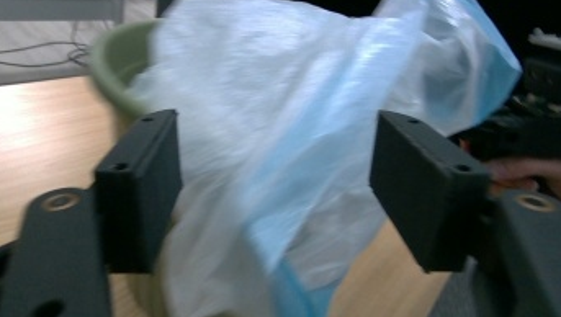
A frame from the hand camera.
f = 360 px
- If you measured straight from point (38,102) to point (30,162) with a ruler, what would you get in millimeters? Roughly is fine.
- roughly 145 mm
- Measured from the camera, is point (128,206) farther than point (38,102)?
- no
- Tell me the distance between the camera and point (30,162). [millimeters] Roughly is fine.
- roughly 381 mm
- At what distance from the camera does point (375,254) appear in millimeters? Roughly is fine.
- roughly 415 mm
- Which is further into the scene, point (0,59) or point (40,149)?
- point (0,59)
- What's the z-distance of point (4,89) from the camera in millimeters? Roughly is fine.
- roughly 484 mm
